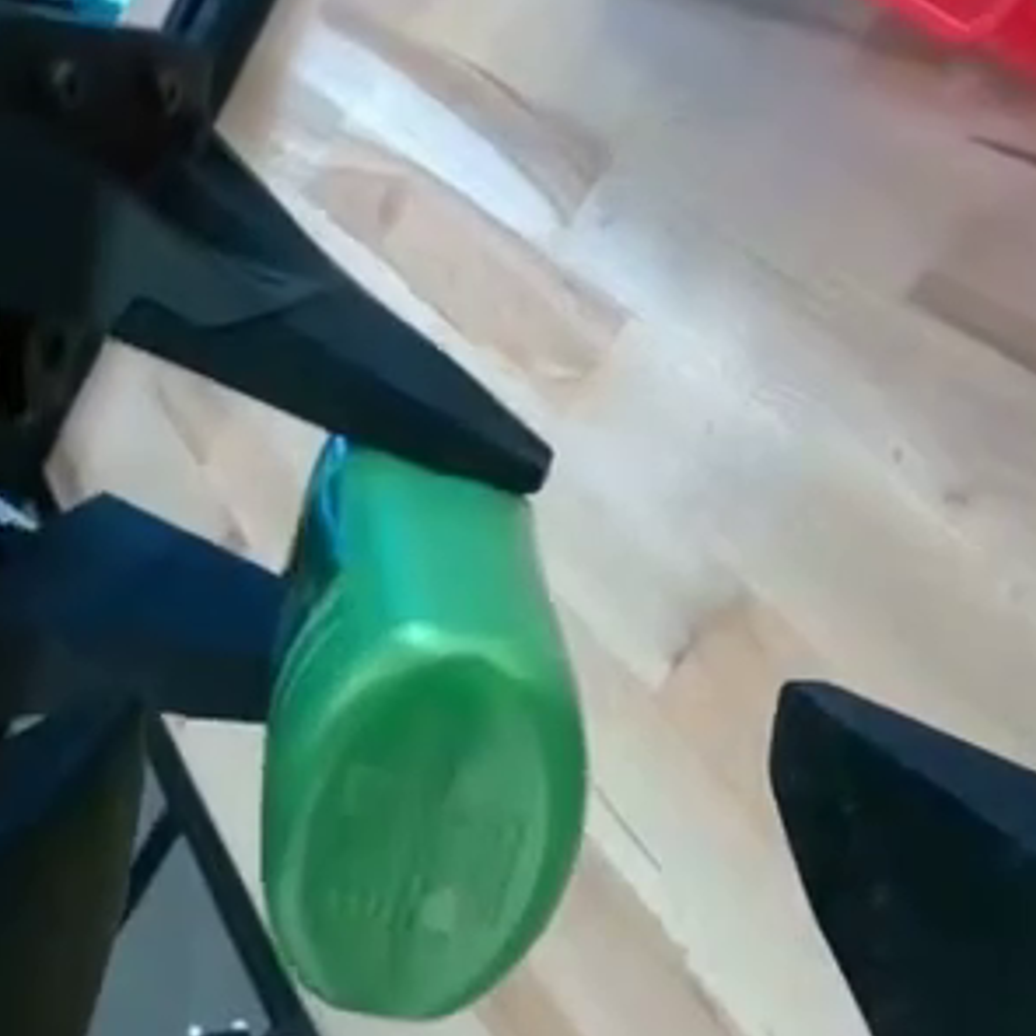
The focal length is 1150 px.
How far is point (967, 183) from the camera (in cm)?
30.2
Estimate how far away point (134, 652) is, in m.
0.157
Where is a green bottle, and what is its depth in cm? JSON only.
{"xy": [425, 736], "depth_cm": 10.4}
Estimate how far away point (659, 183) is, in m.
0.380
